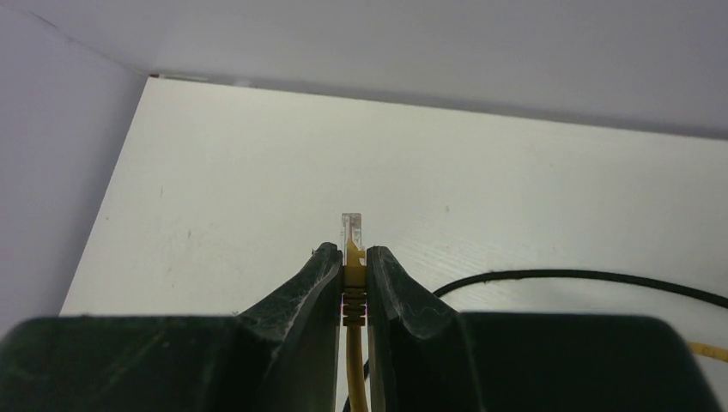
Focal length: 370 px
Say how much deeper pixel x=411, y=100 sits than pixel x=583, y=154. [millimeters] Format: JSON
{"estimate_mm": 96}
Say how much deeper pixel x=537, y=181 sits than pixel x=357, y=294. [millimeters] Format: JSON
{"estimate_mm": 168}
Say how much deeper pixel x=133, y=253 sits than pixel x=577, y=31. [millimeters] Format: JSON
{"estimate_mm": 402}
How far is it from pixel x=357, y=294 over to pixel x=218, y=75 in millimeters? Format: JSON
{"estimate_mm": 520}
Give me the range from the camera to pixel x=218, y=75. [millimeters] Format: JSON
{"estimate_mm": 545}
How far does pixel x=411, y=100 sit from pixel x=577, y=31 in millimeters? Format: JSON
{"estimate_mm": 191}
Pixel x=583, y=154 from pixel x=133, y=253, distance in millimeters? Format: JSON
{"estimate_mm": 635}
